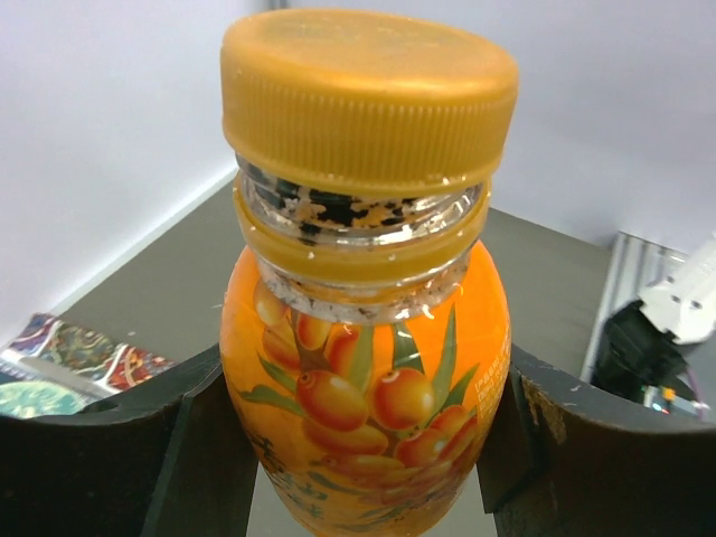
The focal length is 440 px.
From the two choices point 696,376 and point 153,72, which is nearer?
point 696,376

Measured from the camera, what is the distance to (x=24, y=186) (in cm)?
57.6

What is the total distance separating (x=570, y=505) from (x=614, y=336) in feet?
1.694

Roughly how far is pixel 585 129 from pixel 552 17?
0.179 meters

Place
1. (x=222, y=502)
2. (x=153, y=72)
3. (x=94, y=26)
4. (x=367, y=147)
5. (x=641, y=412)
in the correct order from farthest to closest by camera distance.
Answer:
(x=153, y=72)
(x=94, y=26)
(x=222, y=502)
(x=641, y=412)
(x=367, y=147)

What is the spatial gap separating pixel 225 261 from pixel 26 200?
28.1cm

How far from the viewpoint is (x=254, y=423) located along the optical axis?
8.6cm

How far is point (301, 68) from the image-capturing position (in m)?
0.045

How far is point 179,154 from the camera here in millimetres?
782

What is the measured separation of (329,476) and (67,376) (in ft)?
2.105

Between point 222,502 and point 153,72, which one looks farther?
point 153,72

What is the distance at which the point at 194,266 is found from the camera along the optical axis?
72.3 cm

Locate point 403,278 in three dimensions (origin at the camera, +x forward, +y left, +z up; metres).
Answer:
(0.064, -0.006, -0.001)

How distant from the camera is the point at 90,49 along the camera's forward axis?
584mm

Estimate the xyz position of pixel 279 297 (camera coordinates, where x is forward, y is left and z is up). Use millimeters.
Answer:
(72, 14, -5)

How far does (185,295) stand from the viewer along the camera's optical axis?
0.682 m

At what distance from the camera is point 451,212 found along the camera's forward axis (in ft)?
0.199

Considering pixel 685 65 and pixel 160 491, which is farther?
pixel 685 65

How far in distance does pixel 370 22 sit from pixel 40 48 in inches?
26.00

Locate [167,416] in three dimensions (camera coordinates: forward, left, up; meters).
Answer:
(0.069, 0.031, -0.024)

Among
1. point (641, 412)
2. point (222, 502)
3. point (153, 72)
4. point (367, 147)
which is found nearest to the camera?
point (367, 147)

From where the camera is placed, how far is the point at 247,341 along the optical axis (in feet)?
0.257

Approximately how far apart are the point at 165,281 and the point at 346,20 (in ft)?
2.343
